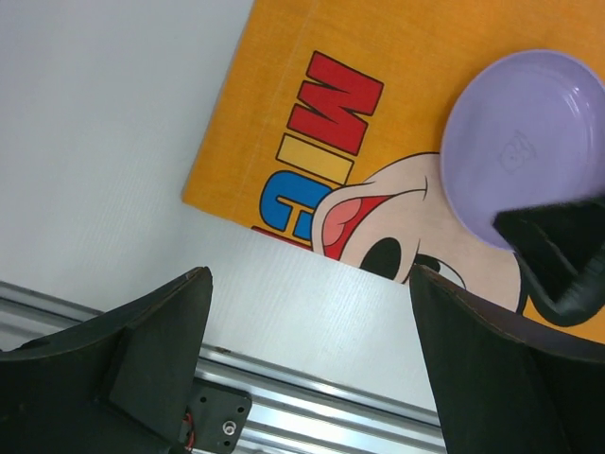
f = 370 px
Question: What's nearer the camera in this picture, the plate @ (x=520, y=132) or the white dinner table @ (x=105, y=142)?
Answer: The white dinner table

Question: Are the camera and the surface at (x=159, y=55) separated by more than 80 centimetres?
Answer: Nope

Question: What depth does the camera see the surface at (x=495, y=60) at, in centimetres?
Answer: Roughly 36.9 centimetres

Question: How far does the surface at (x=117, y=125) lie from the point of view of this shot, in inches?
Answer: Roughly 12.9 inches

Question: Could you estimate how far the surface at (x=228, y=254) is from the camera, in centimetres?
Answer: Roughly 36.2 centimetres

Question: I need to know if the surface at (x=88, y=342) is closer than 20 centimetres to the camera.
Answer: Yep

